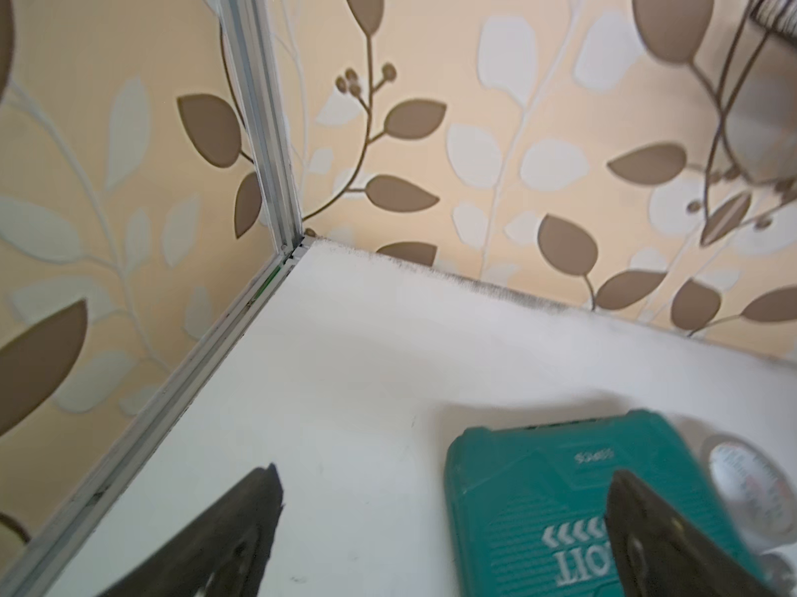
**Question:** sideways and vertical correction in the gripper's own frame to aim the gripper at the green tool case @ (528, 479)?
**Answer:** 7.4 cm to the right and 17.4 cm down

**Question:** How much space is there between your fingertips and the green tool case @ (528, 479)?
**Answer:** 22.9 cm

